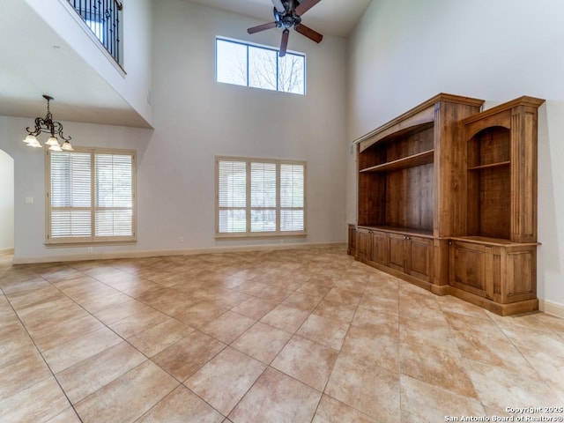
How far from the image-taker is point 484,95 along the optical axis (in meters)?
3.14

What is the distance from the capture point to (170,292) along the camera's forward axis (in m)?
3.18

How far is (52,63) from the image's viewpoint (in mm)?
2857

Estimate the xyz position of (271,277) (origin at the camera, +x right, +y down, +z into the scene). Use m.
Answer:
(-0.17, 1.10, 3.87)

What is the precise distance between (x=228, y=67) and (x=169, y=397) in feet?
21.8

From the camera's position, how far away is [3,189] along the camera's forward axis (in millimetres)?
5984

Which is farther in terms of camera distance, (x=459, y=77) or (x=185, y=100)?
(x=185, y=100)

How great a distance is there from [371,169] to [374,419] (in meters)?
4.27

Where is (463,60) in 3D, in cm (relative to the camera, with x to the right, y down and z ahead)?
(271, -225, 343)

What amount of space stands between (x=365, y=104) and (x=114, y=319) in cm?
653

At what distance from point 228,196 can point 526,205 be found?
207 inches

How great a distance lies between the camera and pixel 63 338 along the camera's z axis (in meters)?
2.08

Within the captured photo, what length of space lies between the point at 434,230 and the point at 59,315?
4670 millimetres

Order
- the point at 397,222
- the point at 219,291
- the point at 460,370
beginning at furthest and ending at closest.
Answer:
the point at 397,222 → the point at 219,291 → the point at 460,370

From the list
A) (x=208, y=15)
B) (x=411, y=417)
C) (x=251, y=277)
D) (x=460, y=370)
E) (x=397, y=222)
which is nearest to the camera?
(x=411, y=417)

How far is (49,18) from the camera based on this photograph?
2.24 m

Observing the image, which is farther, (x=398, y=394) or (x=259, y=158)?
(x=259, y=158)

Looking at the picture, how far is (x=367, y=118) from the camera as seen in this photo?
5.85 metres

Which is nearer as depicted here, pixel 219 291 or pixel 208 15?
pixel 219 291

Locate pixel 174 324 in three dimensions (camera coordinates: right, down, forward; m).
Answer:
(-1.08, 1.13, 2.30)

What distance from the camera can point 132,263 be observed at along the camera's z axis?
480 centimetres

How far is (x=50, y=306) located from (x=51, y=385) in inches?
68.1

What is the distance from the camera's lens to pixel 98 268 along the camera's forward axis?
174 inches
